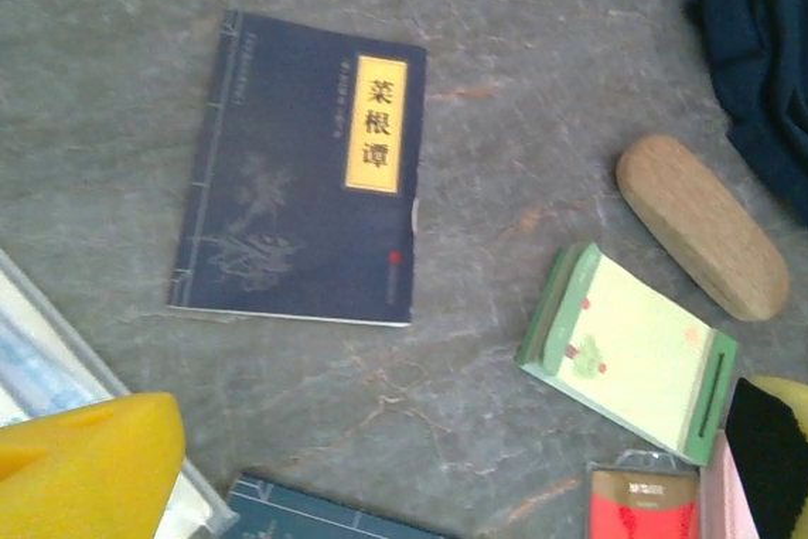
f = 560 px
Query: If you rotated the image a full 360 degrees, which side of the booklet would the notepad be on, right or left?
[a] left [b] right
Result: [b] right
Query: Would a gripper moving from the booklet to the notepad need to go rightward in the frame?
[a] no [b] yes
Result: [b] yes
